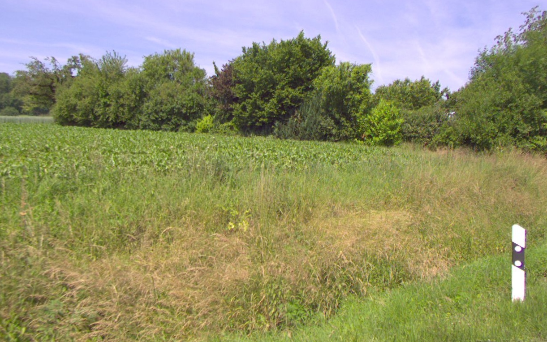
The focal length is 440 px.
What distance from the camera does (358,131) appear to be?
90.3ft

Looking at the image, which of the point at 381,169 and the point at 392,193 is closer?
the point at 392,193

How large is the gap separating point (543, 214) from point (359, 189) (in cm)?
555

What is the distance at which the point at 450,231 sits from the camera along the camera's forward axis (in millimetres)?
8274

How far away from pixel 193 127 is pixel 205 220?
27969mm

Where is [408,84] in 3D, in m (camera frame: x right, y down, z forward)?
(14.09, -8.69, 47.80)

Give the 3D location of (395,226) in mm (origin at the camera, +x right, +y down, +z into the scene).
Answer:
(2321, 1027, 8685)

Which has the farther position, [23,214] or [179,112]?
[179,112]

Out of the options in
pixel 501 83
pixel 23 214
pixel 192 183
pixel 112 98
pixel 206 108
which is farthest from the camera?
pixel 112 98

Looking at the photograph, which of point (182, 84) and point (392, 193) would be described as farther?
point (182, 84)

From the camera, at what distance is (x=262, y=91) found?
30854 millimetres

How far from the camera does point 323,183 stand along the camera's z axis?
10.4 meters

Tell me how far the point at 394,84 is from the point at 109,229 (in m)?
38.9

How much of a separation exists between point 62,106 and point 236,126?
19.4 metres

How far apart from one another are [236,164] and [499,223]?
5854 millimetres

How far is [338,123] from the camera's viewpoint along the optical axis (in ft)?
93.7

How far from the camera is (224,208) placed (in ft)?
24.2

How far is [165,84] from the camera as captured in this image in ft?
115

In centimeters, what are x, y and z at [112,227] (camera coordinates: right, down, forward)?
(-200, 67, 541)

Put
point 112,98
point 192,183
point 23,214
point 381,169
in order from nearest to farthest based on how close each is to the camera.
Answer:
point 23,214, point 192,183, point 381,169, point 112,98

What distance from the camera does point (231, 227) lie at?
717 cm

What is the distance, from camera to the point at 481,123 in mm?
24143

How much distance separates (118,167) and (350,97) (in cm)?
2052
